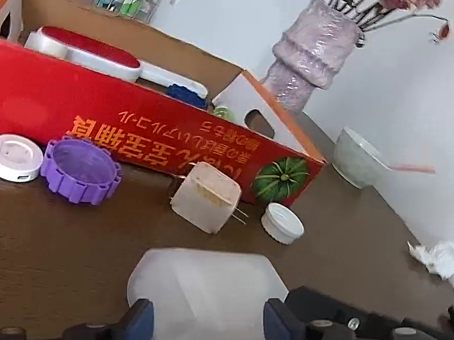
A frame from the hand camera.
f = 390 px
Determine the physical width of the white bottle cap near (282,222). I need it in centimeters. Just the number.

4.0

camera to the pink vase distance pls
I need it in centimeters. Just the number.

67.7

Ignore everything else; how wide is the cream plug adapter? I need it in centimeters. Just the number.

4.4

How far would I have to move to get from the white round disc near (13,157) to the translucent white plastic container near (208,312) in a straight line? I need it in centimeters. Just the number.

16.0

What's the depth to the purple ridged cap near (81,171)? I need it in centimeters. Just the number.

24.1

